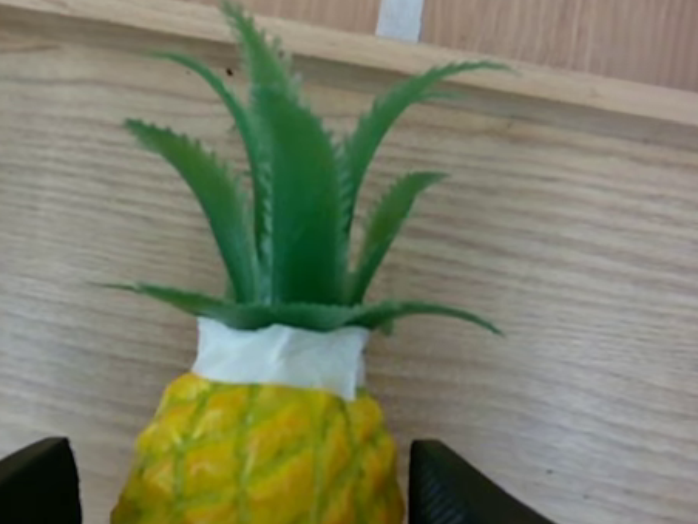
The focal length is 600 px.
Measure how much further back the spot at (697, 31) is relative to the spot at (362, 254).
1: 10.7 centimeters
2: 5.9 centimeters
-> 2
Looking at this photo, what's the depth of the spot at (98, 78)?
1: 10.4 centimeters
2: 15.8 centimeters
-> 2
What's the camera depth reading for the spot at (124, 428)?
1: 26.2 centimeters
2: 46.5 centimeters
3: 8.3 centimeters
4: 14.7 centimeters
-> 4
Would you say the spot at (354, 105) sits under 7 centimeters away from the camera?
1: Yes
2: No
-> 2
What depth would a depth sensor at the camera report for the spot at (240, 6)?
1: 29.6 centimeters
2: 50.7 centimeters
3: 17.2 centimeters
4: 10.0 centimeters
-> 3
